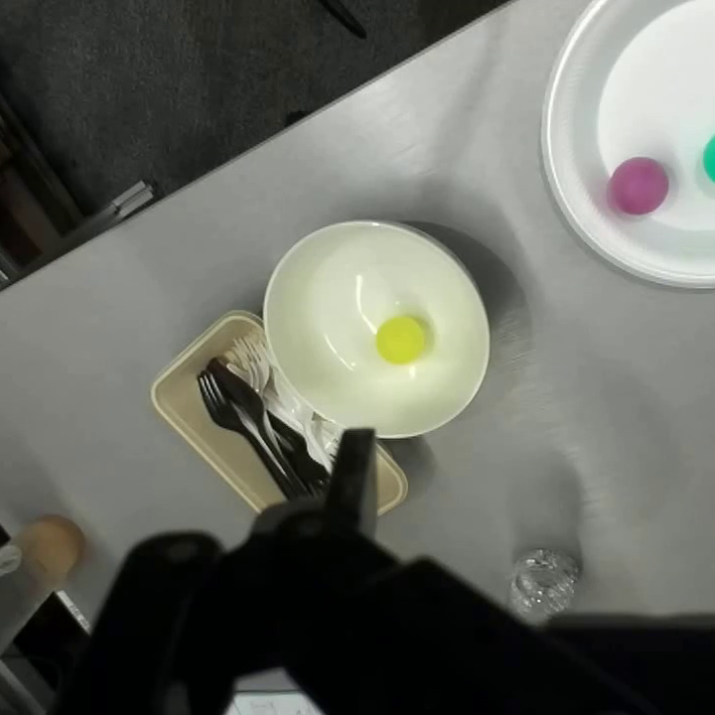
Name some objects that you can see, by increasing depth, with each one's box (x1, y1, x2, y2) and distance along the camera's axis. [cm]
purple ball: [608, 157, 669, 215]; 49.6 cm
yellow ball: [376, 316, 427, 365]; 58.4 cm
white bowl: [263, 221, 490, 438]; 59.4 cm
white plastic fork: [225, 335, 343, 471]; 66.2 cm
beige tray: [151, 311, 408, 514]; 66.6 cm
black plastic fork: [197, 369, 306, 500]; 68.0 cm

